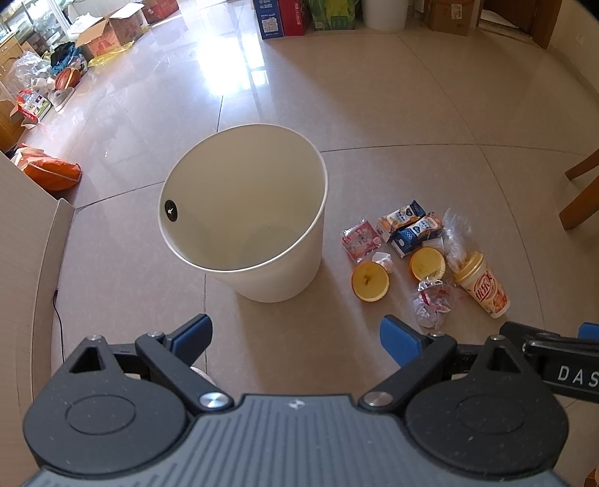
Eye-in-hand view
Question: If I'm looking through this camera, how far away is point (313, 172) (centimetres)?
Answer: 39.7 centimetres.

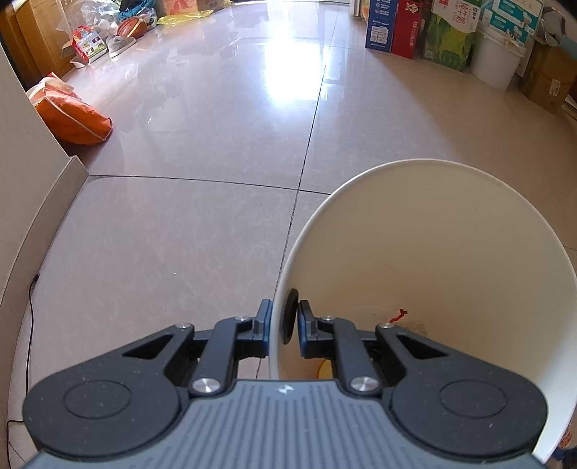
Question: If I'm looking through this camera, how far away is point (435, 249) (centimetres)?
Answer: 21.3 centimetres.

